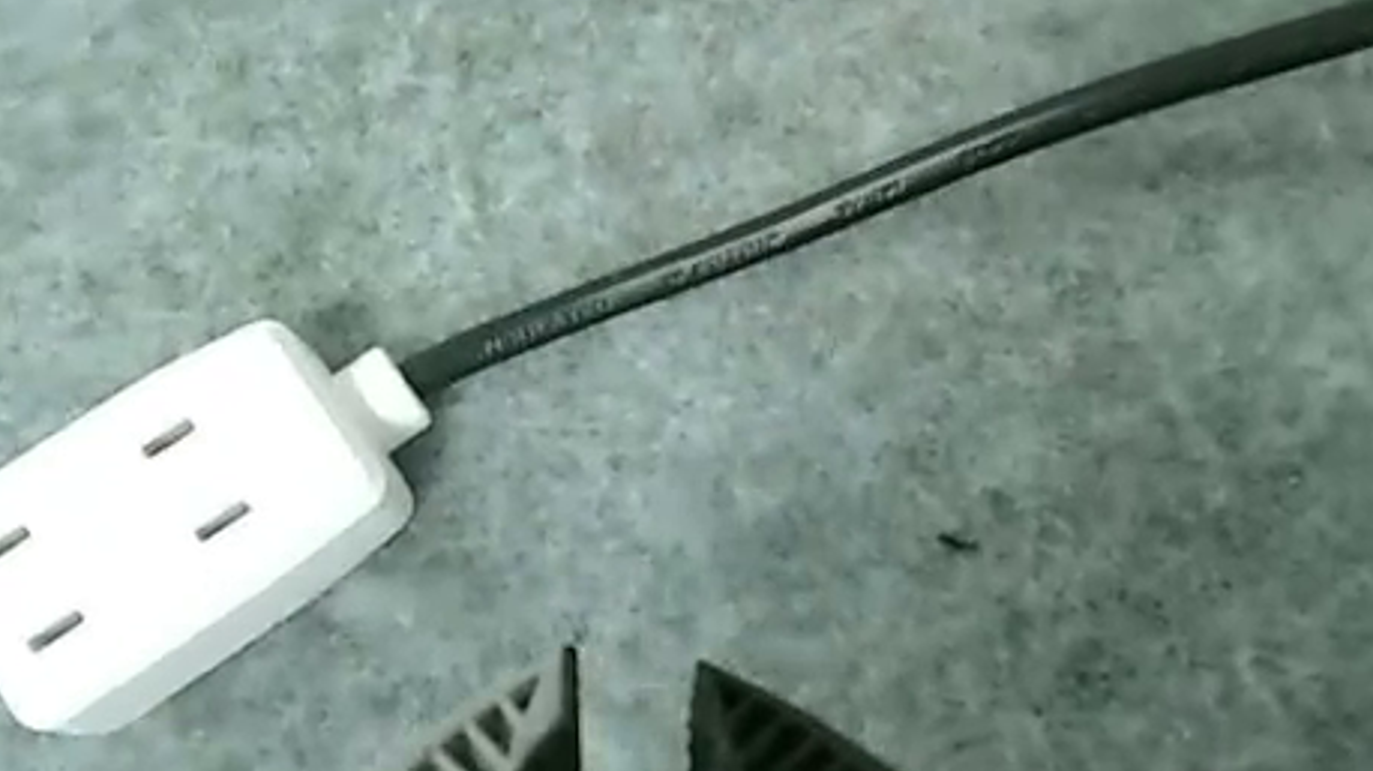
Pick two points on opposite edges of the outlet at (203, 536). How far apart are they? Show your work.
True size ≈ 3.3 cm
Edges: (113, 398), (265, 631)
Size in the image = √((265 - 113)² + (631 - 398)²) = 278 px
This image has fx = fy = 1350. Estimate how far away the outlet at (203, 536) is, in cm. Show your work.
Depth = focal length · true size / size in the image = 1350 · 3.3 / 278 = 16.0 cm
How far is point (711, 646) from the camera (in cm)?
16.6
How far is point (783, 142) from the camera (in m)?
0.17
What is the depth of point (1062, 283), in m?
0.17
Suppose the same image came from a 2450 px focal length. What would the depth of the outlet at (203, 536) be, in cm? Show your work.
Depth = focal length · true size / size in the image = 2450 · 3.3 / 278 = 29.1 cm
